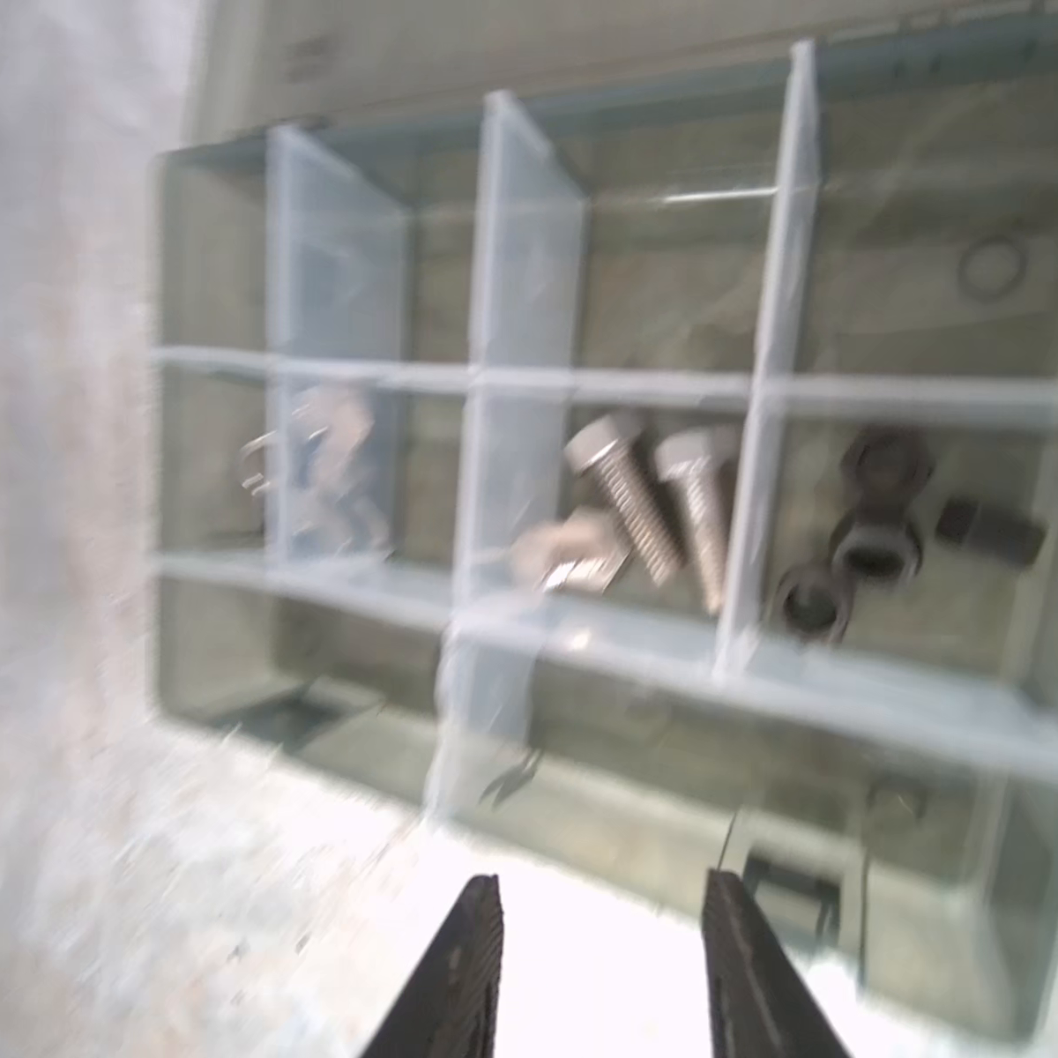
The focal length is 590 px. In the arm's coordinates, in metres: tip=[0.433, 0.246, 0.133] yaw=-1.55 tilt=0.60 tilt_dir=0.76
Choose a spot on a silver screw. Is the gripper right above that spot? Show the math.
Silver screw: pixel (604, 446)
Where the gripper would land: (735, 720)
Gap right in the picture ~ -0.034 m
Gap up in the picture ~ 0.081 m
Picture right, in the arm's axes = (cos(yaw), sin(yaw)) = (cos(-1.55), sin(-1.55)) = (0.021, -1.000)
Picture up, in the arm's axes = (-sin(yaw), cos(yaw)) = (1.000, 0.021)
Move = gap right * picture right + gap up * picture up = -0.034 * (0.021, -1.000) + 0.081 * (1.000, 0.021) = (0.080, 0.036) m
New position = tip + move = (0.433, 0.246) + (0.080, 0.036) = (0.513, 0.282) m
Distance to move = sqrt(0.080**2 + 0.036**2) = 0.088 m
Lined up (within 0.02 m)? 0.088 >= 0.02, so no
